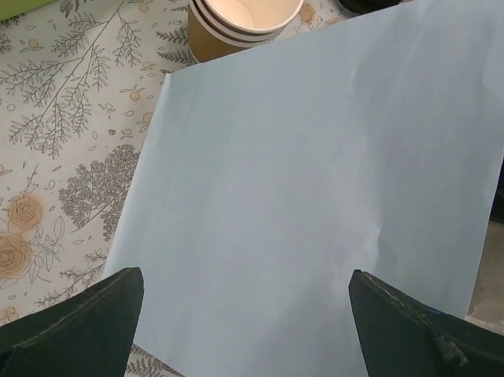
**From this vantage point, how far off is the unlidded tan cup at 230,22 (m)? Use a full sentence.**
Measured from the camera, the unlidded tan cup at 230,22 is 0.279 m away.

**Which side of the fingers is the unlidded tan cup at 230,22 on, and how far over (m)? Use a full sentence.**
The lateral move that lines the hand up with the unlidded tan cup at 230,22 is 0.014 m to the left.

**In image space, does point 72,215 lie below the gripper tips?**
No.

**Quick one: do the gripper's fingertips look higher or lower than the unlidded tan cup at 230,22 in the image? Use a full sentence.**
The gripper's fingertips are lower in the image.

